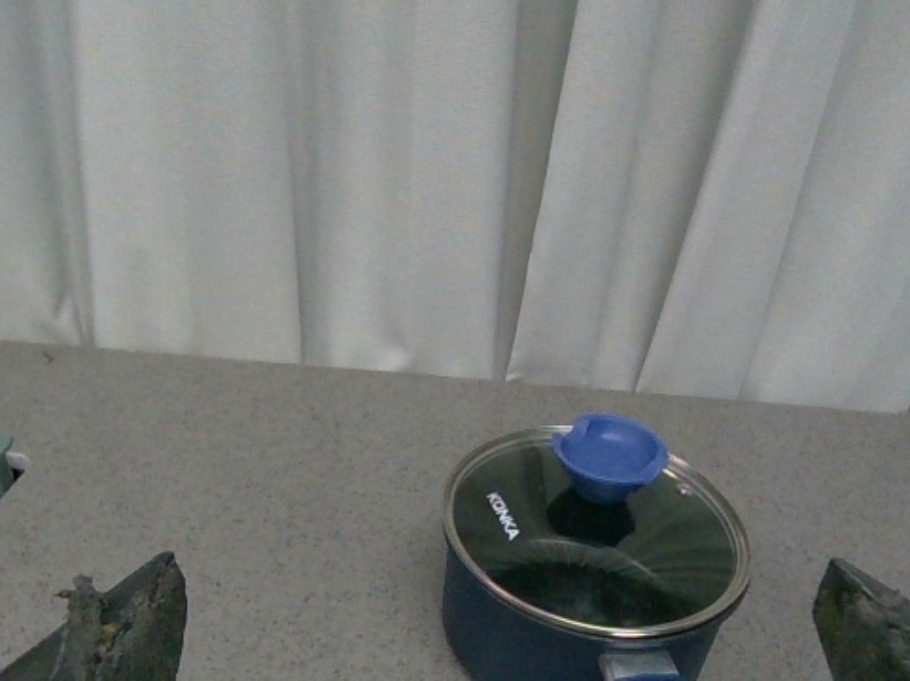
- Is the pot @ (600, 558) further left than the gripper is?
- no
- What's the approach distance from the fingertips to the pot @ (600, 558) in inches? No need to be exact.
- 9in
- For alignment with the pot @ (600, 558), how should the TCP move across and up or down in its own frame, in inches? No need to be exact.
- right by 3in; down by 7in
